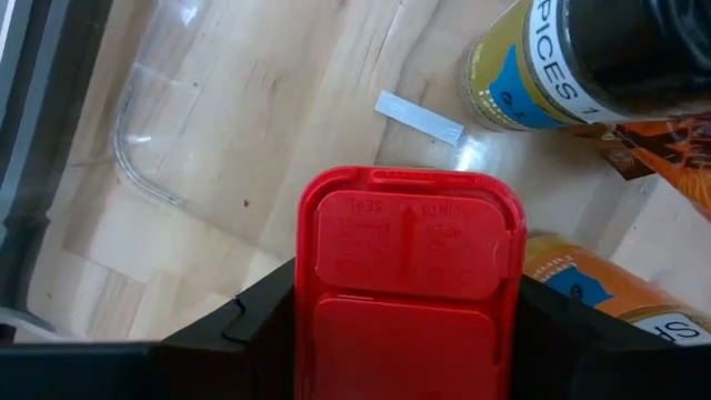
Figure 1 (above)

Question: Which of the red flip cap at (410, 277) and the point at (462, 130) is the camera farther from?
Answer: The point at (462, 130).

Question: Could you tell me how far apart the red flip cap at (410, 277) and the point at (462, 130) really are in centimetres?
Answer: 10.1 cm.

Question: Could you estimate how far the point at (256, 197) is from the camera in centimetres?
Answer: 16.3 cm.

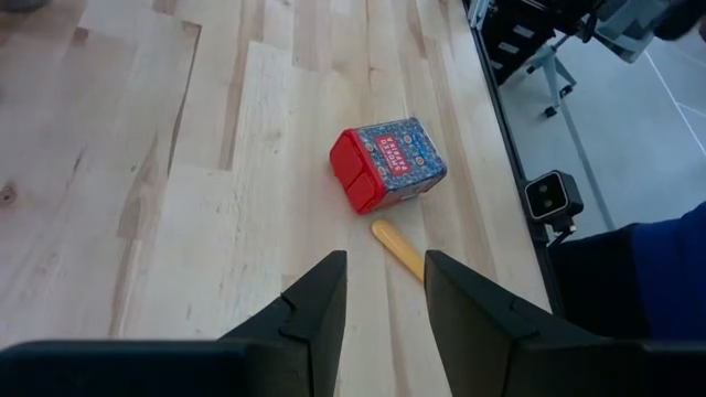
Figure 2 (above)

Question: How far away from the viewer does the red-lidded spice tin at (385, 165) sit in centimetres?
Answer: 29.2 cm.

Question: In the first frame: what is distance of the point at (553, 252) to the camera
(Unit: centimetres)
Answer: 14.3 cm.

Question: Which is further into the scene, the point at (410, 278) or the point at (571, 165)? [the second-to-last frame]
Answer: The point at (571, 165).

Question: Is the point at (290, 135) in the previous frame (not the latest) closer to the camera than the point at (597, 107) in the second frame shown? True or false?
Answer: True.

